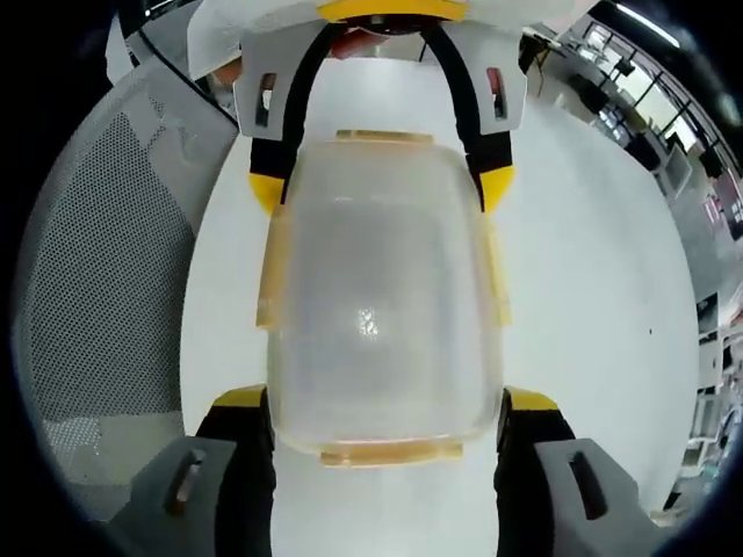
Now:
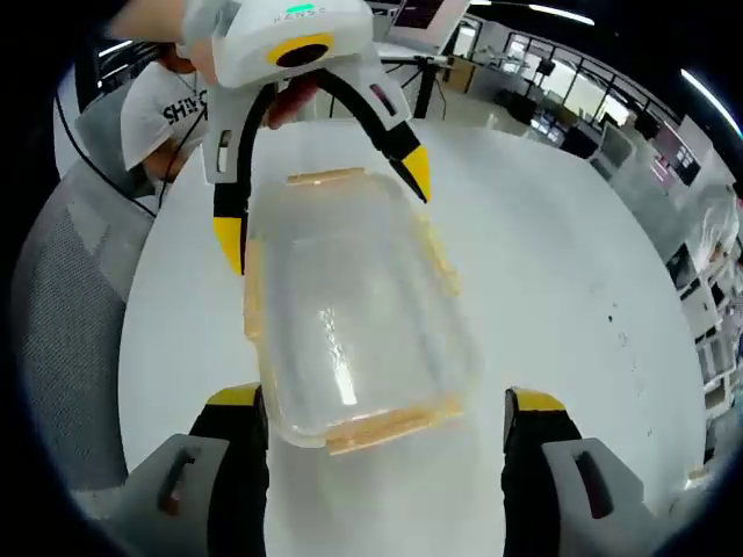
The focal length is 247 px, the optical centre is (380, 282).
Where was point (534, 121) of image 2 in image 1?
[603, 113]
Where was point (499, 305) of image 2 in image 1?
[587, 290]
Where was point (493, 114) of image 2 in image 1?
[563, 94]
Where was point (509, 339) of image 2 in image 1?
[589, 321]
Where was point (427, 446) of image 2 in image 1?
hidden
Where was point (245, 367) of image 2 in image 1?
[381, 304]
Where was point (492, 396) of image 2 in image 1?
[572, 365]
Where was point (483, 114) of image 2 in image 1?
[554, 91]
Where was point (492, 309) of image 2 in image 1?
[582, 291]
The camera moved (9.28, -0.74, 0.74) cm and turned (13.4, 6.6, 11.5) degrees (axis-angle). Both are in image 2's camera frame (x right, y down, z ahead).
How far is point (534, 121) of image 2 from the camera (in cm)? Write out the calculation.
Match in image 1: (603, 113)
Lens distortion: too large to triangulate
Depth ≈ 302.0 cm
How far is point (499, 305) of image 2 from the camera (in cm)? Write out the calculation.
Match in image 1: (587, 290)
Lens distortion: too large to triangulate
Depth ≈ 21.9 cm
